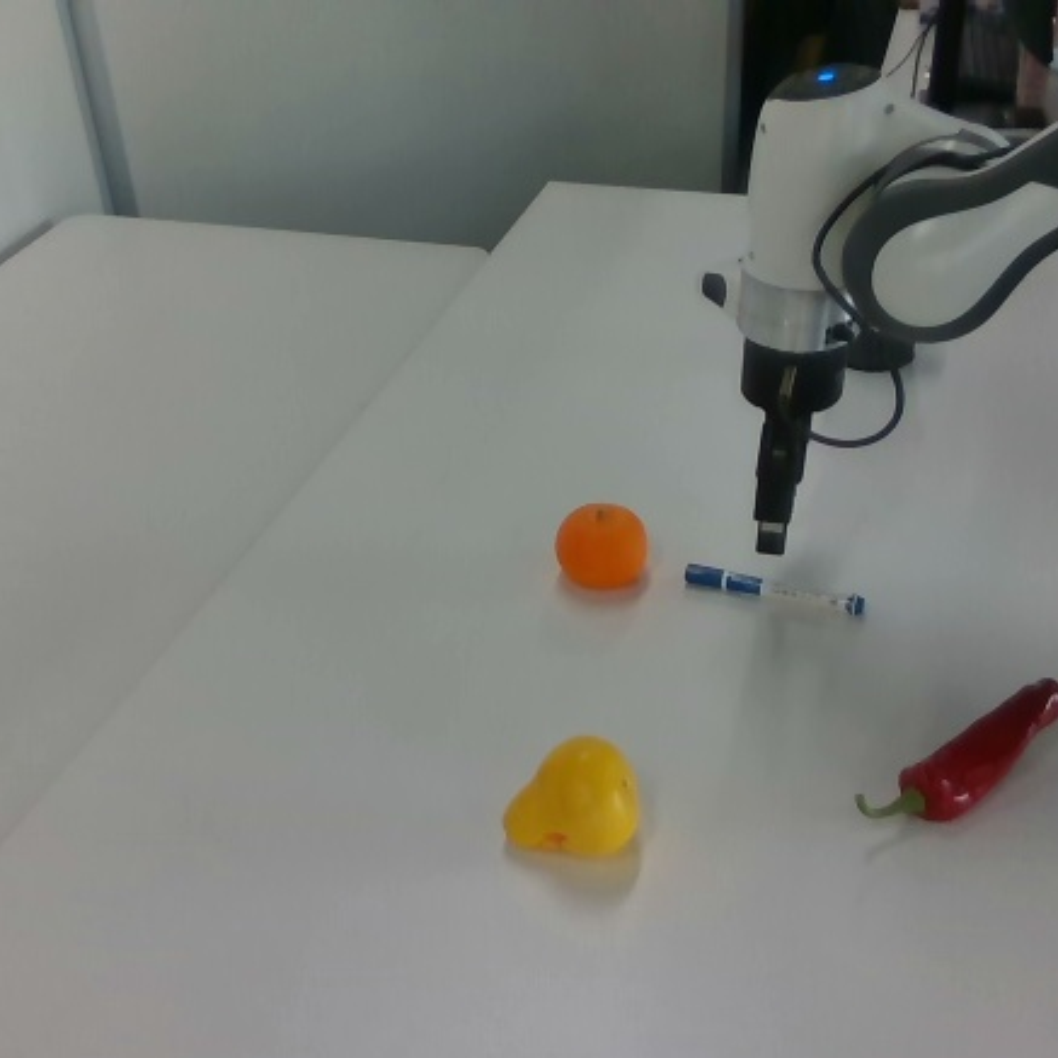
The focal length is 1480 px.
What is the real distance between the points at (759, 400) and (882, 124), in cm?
21.3
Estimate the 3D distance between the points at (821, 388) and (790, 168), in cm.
16.9
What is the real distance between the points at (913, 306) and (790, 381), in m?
0.167
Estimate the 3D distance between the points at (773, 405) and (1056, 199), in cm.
26.6
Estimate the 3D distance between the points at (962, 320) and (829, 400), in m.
0.177
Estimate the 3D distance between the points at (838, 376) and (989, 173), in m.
0.225
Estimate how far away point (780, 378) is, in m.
1.054
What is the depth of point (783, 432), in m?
1.078
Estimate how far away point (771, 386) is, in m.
1.060
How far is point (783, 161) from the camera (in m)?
0.960
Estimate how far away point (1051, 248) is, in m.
0.864
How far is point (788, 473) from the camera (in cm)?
105.9
